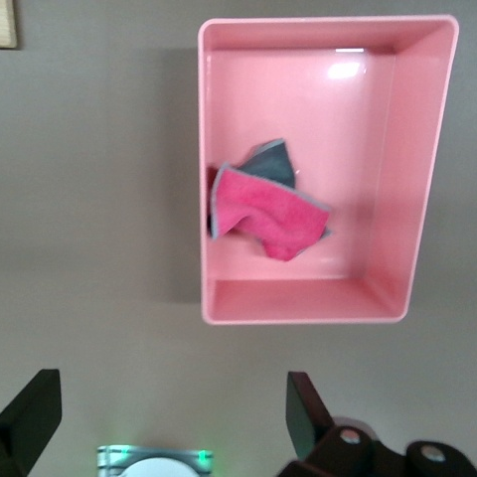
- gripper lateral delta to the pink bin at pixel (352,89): 194 millimetres to the right
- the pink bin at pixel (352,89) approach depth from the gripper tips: 321 millimetres
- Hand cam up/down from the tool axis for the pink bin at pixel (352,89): up
